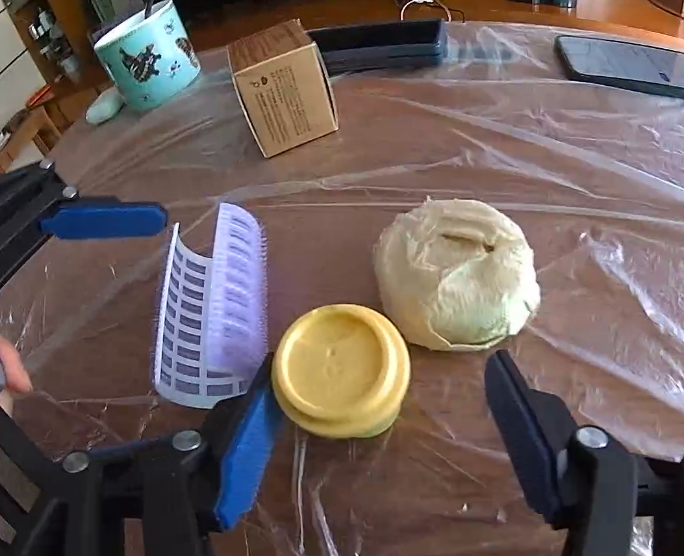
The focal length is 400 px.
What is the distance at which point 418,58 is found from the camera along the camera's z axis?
9.07 inches

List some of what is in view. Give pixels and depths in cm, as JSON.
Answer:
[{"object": "teal mug", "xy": [149, 51], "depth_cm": 27.2}, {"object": "crumpled pale-yellow bag", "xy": [458, 275], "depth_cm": 11.8}, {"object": "dark tray", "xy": [382, 44], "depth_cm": 23.5}, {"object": "wooden-print box", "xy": [286, 90], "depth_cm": 19.0}, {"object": "yellow cup lid", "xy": [340, 370], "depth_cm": 9.7}, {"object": "black tablet", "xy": [646, 71], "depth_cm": 18.6}]

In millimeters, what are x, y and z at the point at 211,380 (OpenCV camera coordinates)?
(-43, 33, 124)

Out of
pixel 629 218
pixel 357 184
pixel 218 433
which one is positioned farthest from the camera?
pixel 357 184

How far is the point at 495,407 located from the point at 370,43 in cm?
24.3

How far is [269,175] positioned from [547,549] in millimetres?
208

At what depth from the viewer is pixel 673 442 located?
9.1 centimetres

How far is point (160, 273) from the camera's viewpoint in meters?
0.192

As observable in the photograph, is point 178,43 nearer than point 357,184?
No

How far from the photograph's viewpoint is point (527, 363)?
0.124 meters

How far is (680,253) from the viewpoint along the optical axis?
12.5 cm

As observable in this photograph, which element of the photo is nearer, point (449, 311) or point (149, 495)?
point (149, 495)

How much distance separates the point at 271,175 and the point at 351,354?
0.456 feet

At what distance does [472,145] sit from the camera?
0.186 meters

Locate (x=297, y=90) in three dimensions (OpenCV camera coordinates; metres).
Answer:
(-0.025, -0.097, 0.192)

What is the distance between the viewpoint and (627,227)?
0.455ft

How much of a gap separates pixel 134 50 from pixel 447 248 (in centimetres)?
31.1

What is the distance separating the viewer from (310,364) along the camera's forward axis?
100 mm
